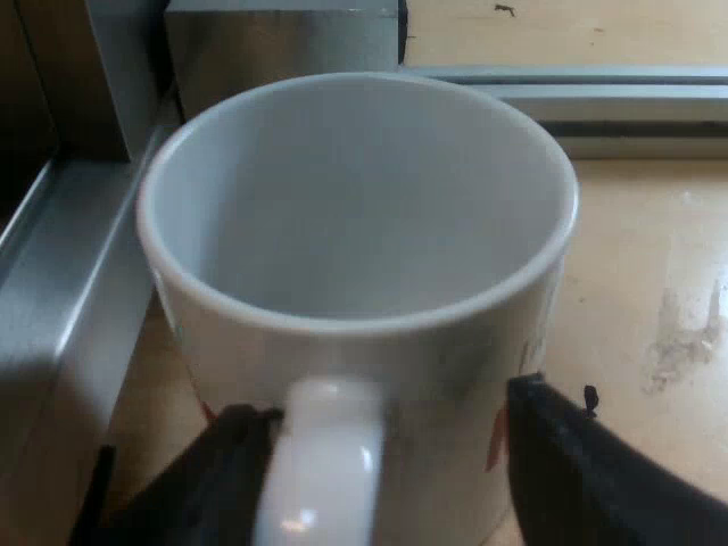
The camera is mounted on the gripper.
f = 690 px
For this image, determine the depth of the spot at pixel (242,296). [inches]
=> 6.7 inches
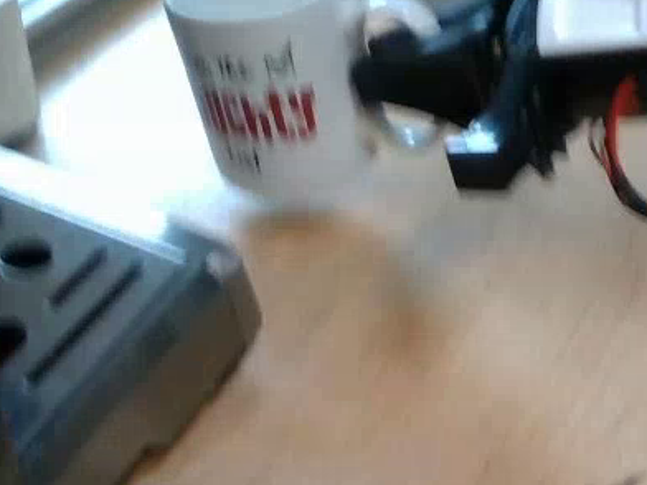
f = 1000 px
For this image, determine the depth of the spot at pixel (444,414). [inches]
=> 16.1 inches
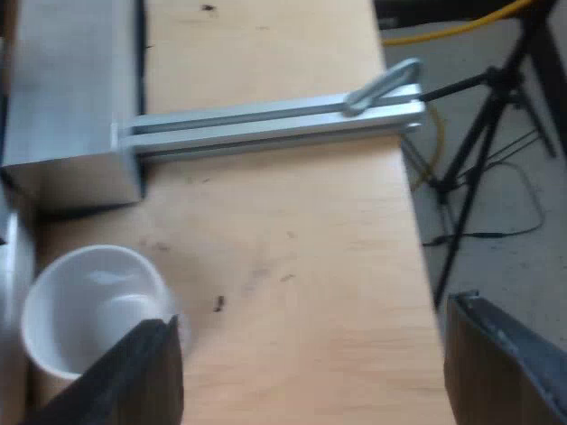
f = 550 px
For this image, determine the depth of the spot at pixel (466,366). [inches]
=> 4.1 inches
